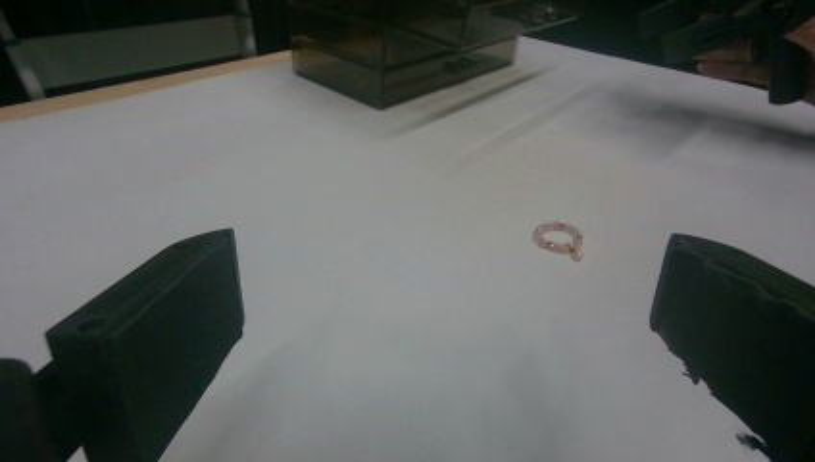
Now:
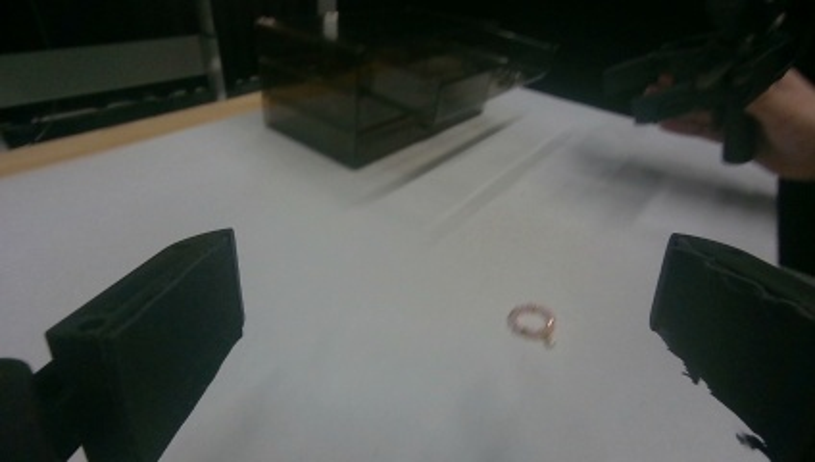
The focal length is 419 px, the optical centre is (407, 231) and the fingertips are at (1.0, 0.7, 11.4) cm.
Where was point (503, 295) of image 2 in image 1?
[528, 216]
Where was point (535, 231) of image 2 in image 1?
[565, 163]
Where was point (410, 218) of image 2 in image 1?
[435, 150]
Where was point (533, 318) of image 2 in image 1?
[560, 234]
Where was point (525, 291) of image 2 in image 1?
[552, 213]
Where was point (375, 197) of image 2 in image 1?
[400, 133]
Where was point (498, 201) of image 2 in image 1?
[528, 137]
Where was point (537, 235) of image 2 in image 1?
[566, 166]
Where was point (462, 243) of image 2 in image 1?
[488, 172]
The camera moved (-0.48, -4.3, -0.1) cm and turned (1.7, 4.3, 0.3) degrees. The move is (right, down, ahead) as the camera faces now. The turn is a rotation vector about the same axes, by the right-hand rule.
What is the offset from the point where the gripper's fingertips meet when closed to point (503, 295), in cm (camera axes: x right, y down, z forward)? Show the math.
Same point in image 1: (528, 216)
Lens distortion: small
With the camera's turn undone = (528, 216) rotated by (-1.7, -4.3, -0.3) degrees = (494, 228)
Parallax in y = 228 - 295 = -67 px
Pixels from centre = 228 - 231 = -3 px
Depth = (focal length × move down - pixels from centre × move ahead) / parallax = (419 × (-4.3) - (-3) × (-0.1)) / (-67) = (-1801.7 - 0.3) / (-67) = -1802 / (-67) = 26.9 cm
Right of the camera = (x - centre x) × depth / focal length = (503 - 407) × 26.9 / 419 = 6.2 cm
Down from the camera = (y - centre y) × depth / focal length = (295 - 231) × 26.9 / 419 = 4.1 cm
From the fingertips = (right, down, depth) - fingertips = (6.2, 4.1, 26.9) - (1.0, 0.7, 11.4) = (5.2, 3.4, 15.5) cm
Is that point where the fingertips would close? no
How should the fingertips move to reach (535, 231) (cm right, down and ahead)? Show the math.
Same point in image 1: (565, 163)
Lens distortion: small
With the camera's turn undone = (565, 163) rotated by (-1.7, -4.3, -0.3) degrees = (529, 177)
Parallax in y = 177 - 231 = -54 px
Pixels from centre = 177 - 231 = -54 px
Depth = (focal length × move down - pixels from centre × move ahead) / parallax = (419 × (-4.3) - (-54) × (-0.1)) / (-54) = (-1801.7 - 5.4) / (-54) = -1807.1 / (-54) = 33.5 cm
Right of the camera = (x - centre x) × depth / focal length = (535 - 407) × 33.5 / 419 = 10.2 cm
Down from the camera = (y - centre y) × depth / focal length = (231 - 231) × 33.5 / 419 = 0.0 cm
From the fingertips = (right, down, depth) - fingertips = (10.2, 0.0, 33.5) - (1.0, 0.7, 11.4) = (9.2, -0.7, 22.1) cm
Is that point where the fingertips would close? no
